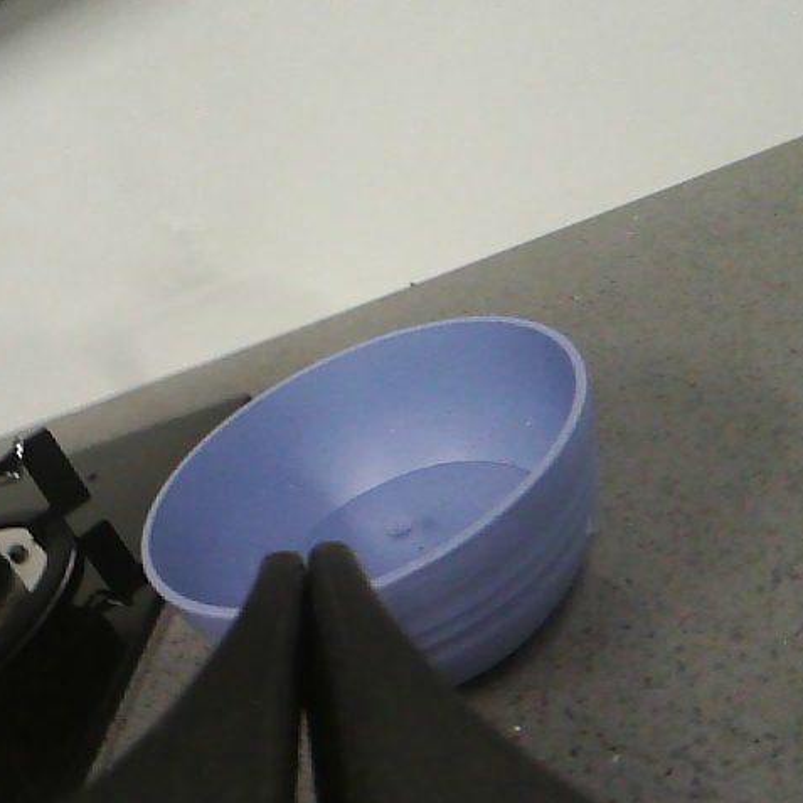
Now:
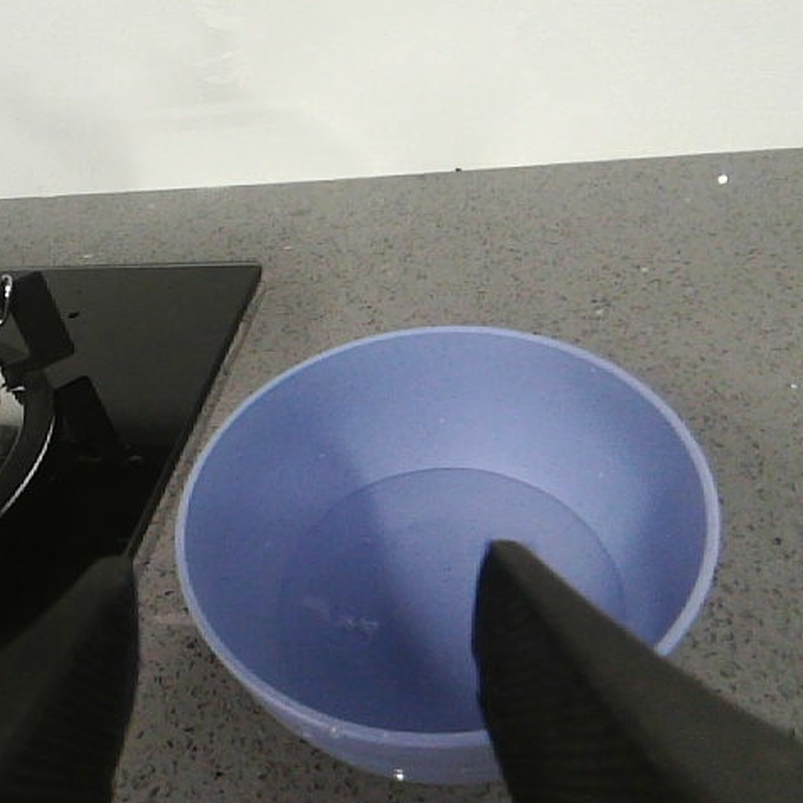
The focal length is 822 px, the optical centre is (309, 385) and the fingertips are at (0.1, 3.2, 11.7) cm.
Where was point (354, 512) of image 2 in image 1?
[332, 531]
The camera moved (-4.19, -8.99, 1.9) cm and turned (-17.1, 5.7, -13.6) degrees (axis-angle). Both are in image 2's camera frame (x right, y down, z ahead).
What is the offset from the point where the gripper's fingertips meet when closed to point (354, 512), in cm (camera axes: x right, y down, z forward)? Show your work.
In image 1: (332, 531)
Lens distortion: small
With the camera's turn undone = (332, 531) rotated by (17.1, -5.7, 13.6) degrees = (245, 277)
Shift in y = 277 − 512 = -235 px
Pixels from centre = 277 − 385 = -108 px
Depth = (focal length × move down − pixels from centre × move ahead) / shift = (822 × (-8.99) − (-108) × 1.9) / (-235) = (-7389.78 − (-205.2)) / (-235) = -7184.58 / (-235) = 30.6 cm
Right of the camera = (x − centre x) × depth / focal length = (354 − 309) × 30.6 / 822 = 1.7 cm
Down from the camera = (y − centre y) × depth / focal length = (512 − 385) × 30.6 / 822 = 4.7 cm
From the fingertips = (right, down, depth) − fingertips = (1.7, 4.7, 30.6) − (0.1, 3.2, 11.7) = (1.6, 1.5, 18.9) cm
Is that point where the fingertips would close? no
